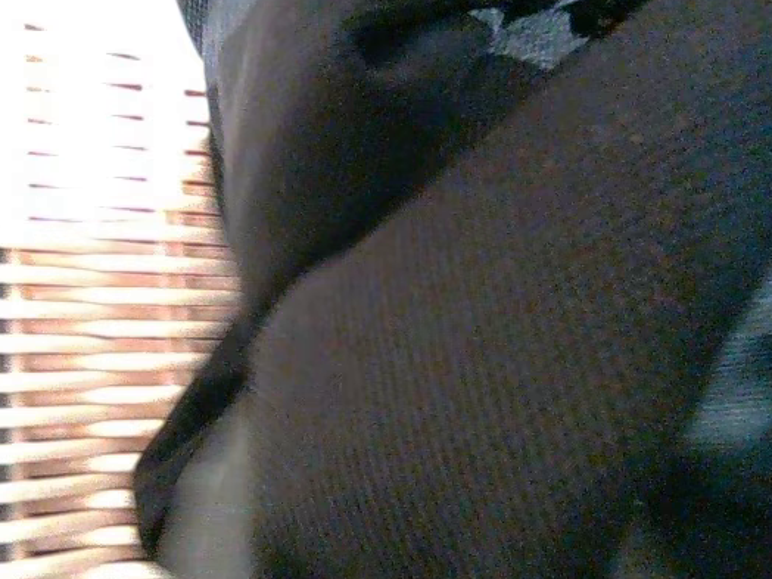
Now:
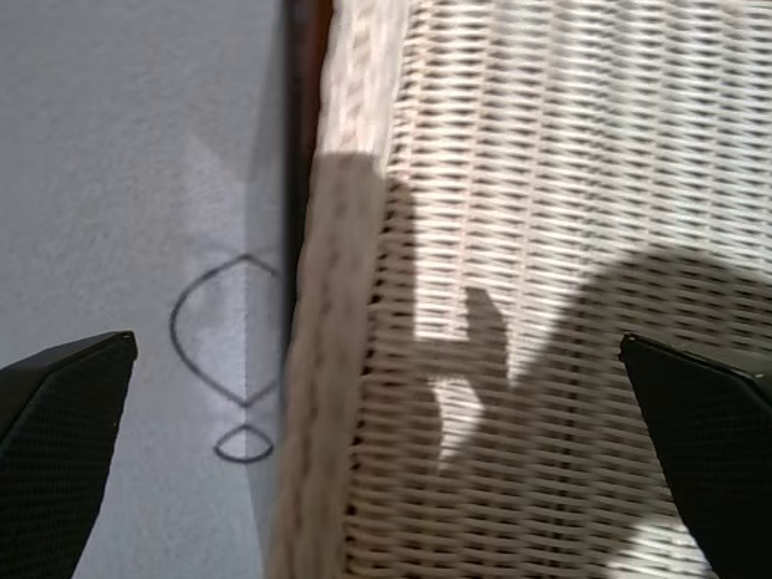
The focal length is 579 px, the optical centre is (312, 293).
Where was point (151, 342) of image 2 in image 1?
out of view
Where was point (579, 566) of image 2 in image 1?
out of view
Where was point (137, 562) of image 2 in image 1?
out of view
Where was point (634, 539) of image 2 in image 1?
out of view
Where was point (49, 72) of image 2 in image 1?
out of view
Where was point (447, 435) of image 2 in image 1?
out of view
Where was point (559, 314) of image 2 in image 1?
out of view
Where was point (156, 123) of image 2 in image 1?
out of view
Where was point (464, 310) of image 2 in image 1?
out of view
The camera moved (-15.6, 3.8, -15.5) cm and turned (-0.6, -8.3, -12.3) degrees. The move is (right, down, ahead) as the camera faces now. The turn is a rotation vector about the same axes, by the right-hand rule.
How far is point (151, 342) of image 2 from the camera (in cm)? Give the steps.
Match in image 1: out of view, so can't triangulate
Depth by eye: about 56.8 cm
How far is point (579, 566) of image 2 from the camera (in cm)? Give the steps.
Match in image 1: out of view, so can't triangulate
Depth by eye: about 21.5 cm
